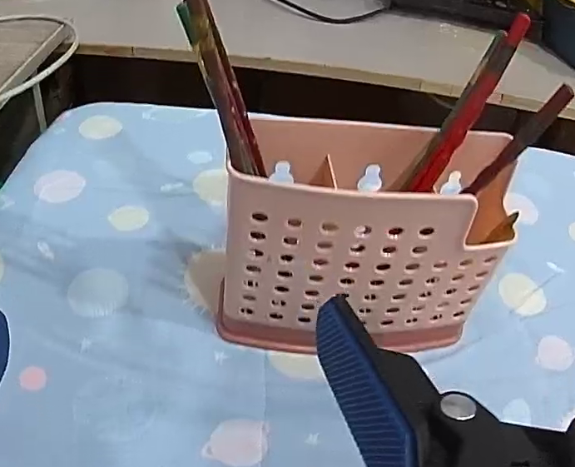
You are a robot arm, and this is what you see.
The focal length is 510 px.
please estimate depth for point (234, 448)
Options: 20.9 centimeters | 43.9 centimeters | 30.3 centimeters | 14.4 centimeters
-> 30.3 centimeters
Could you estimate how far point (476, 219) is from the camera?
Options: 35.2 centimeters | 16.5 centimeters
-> 35.2 centimeters
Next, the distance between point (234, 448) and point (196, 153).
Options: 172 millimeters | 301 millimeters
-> 301 millimeters
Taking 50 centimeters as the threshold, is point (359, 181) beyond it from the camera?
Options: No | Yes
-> No
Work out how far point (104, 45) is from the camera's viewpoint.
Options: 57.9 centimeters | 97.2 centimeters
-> 57.9 centimeters
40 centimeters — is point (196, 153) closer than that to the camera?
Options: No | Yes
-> No
